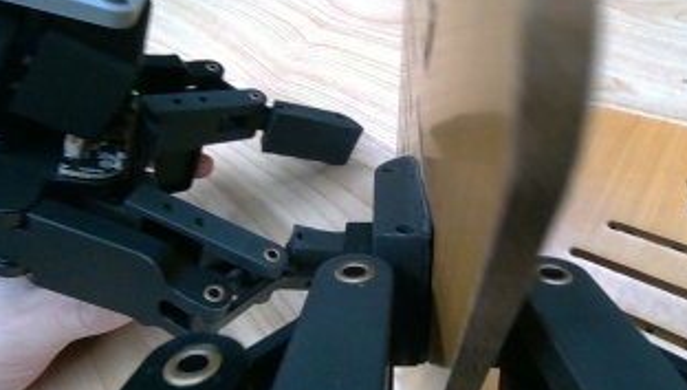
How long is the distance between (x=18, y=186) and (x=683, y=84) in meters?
0.235

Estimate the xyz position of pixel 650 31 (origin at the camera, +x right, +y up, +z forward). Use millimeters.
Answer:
(144, 77, 209)

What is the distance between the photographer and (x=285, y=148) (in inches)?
8.24

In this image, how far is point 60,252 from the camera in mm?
131

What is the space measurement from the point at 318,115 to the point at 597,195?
0.114 meters

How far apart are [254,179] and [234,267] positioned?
0.322 feet

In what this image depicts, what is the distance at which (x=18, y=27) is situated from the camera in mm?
110

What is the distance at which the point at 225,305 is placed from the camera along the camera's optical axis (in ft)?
0.438

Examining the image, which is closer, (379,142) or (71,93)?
(71,93)

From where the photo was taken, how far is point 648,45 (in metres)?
0.205

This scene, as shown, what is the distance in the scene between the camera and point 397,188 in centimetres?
9.7

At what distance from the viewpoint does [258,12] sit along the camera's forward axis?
343 millimetres

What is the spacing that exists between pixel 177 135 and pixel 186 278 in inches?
2.52

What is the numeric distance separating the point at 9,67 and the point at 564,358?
129mm

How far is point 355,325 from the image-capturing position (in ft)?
0.205

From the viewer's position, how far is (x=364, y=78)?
26.0cm

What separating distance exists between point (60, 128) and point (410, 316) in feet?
0.333

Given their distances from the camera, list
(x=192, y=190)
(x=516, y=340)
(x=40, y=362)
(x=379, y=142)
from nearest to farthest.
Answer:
(x=516, y=340) → (x=40, y=362) → (x=379, y=142) → (x=192, y=190)

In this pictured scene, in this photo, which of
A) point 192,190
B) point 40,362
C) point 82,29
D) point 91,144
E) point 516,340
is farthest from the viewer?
point 192,190

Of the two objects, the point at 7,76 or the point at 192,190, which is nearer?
the point at 7,76

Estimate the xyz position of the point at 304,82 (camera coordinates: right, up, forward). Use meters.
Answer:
(-0.021, 0.064, 0.274)

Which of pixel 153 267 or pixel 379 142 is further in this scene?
pixel 379 142

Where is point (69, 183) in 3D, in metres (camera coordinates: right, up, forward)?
(-0.072, 0.003, 0.133)
